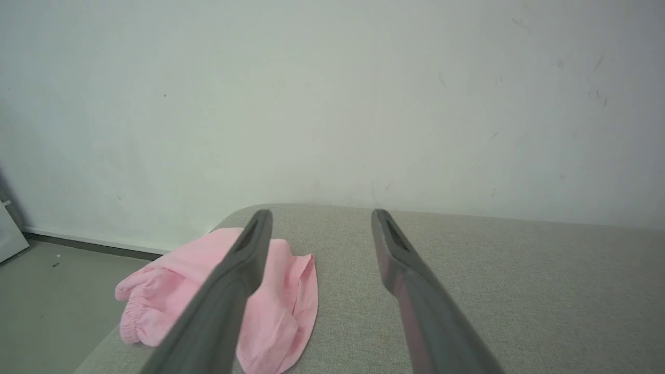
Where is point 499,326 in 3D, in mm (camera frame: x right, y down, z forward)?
(163, 125, 241)

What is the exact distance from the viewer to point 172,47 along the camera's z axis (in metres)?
0.532

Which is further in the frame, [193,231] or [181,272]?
[193,231]

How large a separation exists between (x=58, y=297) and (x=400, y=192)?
1.134 metres

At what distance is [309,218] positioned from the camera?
0.466 meters

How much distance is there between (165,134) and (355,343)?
0.676 m

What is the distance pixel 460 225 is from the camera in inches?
16.66

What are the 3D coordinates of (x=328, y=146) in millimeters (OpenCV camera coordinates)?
(-9, -121, 586)

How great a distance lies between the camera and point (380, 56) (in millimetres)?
477

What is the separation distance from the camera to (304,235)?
41.2 cm

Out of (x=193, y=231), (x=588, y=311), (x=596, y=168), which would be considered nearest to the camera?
(x=588, y=311)

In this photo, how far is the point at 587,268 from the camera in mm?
308

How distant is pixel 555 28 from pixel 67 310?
1.409 meters

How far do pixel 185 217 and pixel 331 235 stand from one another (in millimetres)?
596

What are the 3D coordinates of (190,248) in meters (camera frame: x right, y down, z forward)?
(-0.186, 0.066, 0.333)

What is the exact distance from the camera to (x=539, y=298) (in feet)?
0.878

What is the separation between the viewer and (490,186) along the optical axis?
554 millimetres

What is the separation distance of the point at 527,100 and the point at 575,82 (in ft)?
0.269

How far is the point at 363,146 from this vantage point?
570mm

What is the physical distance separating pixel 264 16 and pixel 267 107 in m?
0.170

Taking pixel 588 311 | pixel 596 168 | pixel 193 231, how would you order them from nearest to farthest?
pixel 588 311 → pixel 596 168 → pixel 193 231

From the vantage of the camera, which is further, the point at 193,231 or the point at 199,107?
the point at 193,231
